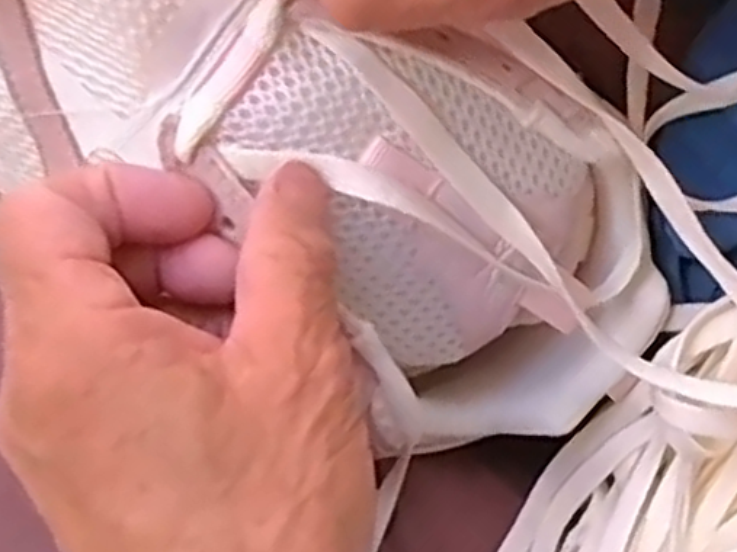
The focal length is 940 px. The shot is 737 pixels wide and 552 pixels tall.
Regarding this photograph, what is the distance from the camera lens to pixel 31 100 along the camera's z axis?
0.802 feet

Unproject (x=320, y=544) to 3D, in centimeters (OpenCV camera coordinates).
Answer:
(-0.8, 4.9, 18.0)

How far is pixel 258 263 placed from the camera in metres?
0.210

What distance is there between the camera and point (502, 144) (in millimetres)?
248

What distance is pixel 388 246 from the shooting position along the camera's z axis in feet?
0.808

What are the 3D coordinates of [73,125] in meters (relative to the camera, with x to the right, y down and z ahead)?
(-0.072, -0.038, 0.245)

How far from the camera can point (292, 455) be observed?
185mm

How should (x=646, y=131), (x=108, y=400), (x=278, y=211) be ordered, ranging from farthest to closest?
(x=646, y=131) > (x=278, y=211) > (x=108, y=400)

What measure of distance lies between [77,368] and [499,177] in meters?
0.116

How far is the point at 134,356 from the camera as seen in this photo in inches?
7.34

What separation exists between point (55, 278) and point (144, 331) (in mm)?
21

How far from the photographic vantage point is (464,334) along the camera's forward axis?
0.266m

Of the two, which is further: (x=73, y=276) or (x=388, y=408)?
(x=388, y=408)

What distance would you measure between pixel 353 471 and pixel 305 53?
0.325 feet

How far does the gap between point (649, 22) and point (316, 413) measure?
0.485ft

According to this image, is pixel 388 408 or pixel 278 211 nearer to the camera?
pixel 278 211

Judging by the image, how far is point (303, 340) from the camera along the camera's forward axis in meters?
0.195

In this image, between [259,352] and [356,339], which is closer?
[259,352]

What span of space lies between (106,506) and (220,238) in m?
0.075

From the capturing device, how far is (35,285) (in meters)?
0.197

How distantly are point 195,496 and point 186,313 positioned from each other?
66mm

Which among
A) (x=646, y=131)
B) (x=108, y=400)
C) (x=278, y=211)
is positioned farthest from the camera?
(x=646, y=131)

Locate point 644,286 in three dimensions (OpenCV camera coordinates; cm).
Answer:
(8.5, 0.4, 28.3)
